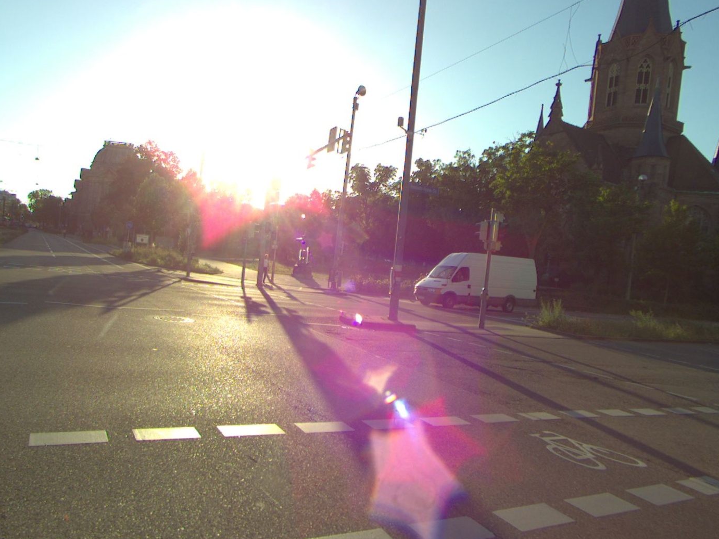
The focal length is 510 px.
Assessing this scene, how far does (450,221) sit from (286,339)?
45.7m

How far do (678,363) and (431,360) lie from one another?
27.0ft

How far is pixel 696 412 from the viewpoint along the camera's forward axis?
7.77 m

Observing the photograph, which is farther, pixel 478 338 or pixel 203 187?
pixel 203 187

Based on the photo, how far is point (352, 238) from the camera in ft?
260

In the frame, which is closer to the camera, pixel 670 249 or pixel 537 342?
pixel 537 342

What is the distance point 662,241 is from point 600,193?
8282 mm

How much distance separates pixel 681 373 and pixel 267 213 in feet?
61.2

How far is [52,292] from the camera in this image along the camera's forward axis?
11.7 metres

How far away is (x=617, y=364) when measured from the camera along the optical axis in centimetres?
1182

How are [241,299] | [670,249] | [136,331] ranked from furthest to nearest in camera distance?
[670,249] → [241,299] → [136,331]

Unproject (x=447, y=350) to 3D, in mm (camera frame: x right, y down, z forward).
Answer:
(1749, 1563, 10518)

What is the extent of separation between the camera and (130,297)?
12.8 metres

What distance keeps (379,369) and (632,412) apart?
3405 mm

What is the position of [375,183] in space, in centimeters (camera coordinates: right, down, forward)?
(224, -1275, 8000)

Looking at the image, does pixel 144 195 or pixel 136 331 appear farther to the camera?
pixel 144 195

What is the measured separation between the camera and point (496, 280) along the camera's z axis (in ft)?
86.5

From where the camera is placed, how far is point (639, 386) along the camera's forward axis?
9343mm

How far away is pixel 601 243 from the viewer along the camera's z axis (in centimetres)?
4312

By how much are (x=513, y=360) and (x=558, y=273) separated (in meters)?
62.0

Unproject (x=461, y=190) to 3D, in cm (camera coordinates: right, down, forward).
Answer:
(1014, -766, 5281)

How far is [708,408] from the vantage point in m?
8.24

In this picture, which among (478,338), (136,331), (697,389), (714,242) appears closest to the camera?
(136,331)
